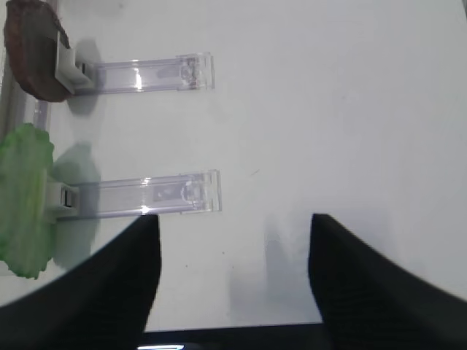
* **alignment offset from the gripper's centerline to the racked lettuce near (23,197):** left: 155 mm, down: 52 mm
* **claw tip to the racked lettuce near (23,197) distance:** 210 mm
